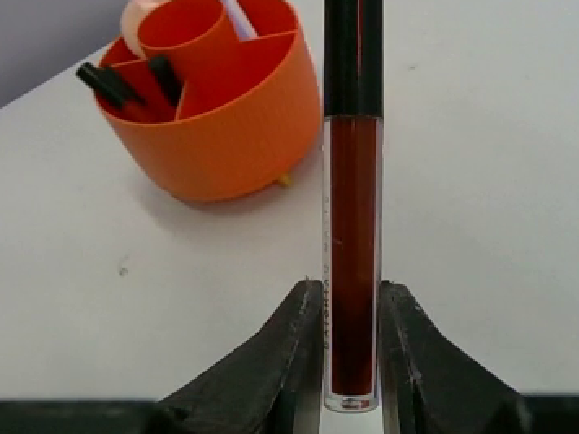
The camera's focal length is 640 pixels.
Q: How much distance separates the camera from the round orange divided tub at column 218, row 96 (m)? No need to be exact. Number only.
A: 0.43
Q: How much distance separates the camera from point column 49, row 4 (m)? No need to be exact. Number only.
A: 0.66
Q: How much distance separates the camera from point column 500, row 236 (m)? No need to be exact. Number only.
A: 0.39
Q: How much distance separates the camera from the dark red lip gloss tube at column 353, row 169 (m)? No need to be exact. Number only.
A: 0.14
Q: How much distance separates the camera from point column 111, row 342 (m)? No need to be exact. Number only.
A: 0.42
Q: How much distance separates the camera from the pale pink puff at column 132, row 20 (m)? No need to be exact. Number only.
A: 0.47
